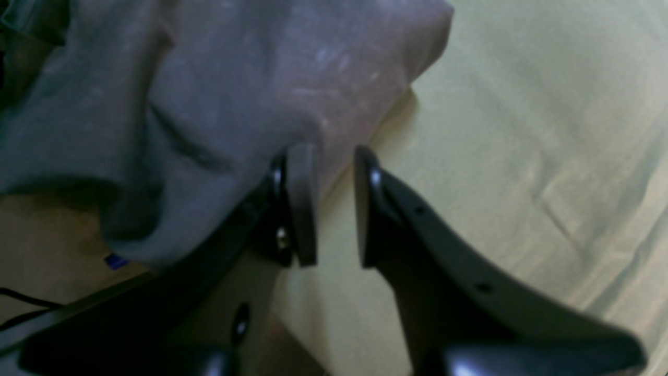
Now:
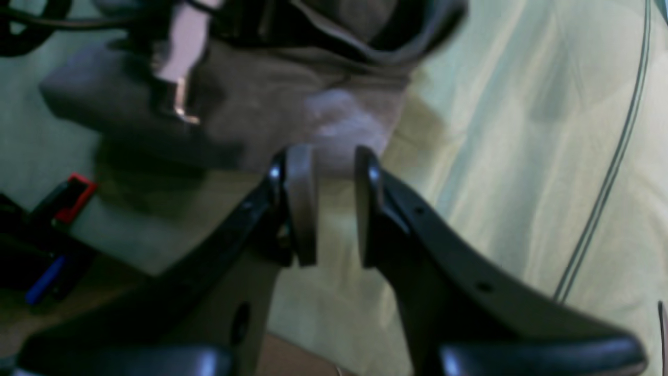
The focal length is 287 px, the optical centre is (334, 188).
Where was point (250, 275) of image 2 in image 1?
on the gripper
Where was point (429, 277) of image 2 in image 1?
on the gripper
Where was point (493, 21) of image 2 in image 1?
out of view
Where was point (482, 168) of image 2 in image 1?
[638, 298]
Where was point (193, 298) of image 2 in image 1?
on the gripper
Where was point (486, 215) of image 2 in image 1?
hidden
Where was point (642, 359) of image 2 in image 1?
on the gripper
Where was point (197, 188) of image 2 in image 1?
[322, 215]
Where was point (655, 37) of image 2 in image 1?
out of view
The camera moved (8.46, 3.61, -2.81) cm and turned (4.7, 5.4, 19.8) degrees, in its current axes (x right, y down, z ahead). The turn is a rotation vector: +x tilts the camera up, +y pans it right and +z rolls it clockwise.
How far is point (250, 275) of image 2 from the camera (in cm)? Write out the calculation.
Same point in image 1: it moves with the camera, so can't triangulate
Depth ≈ 7.5 cm
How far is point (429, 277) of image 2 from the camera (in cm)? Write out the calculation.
Same point in image 1: it moves with the camera, so can't triangulate
Depth ≈ 6.6 cm
